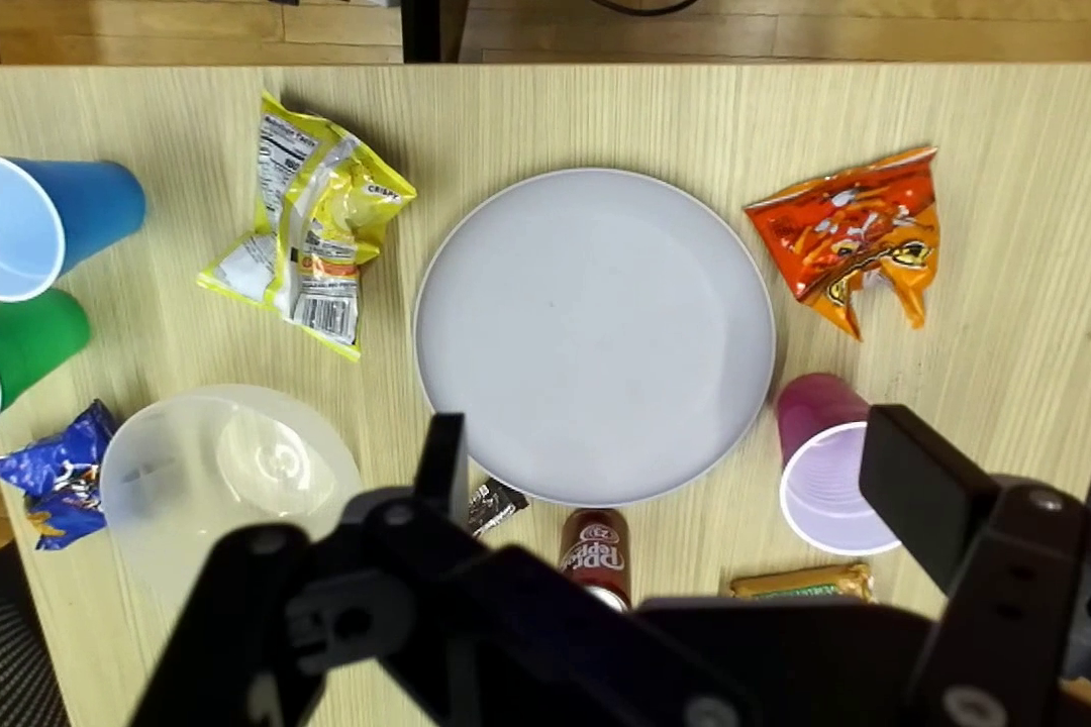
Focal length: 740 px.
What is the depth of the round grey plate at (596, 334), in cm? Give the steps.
Physical size ≈ 26.5 cm
Edge pixels: (485, 201), (707, 471)
Size in the image = √((707 − 485)² + (471 − 201)²) = 350 px
Distance = focal length × physical size / size in the image = 740 × 26.5 / 350 = 56.0 cm
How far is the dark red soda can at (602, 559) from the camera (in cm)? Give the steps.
Physical size ≈ 5.4 cm
Edge pixels: (558, 559), (629, 559)
Size in the image = 629 − 558 = 71 px
Distance = focal length × physical size / size in the image = 740 × 5.4 / 71 = 56.3 cm
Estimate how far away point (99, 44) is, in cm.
124.5
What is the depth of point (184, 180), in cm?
55.2
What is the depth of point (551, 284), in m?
0.542
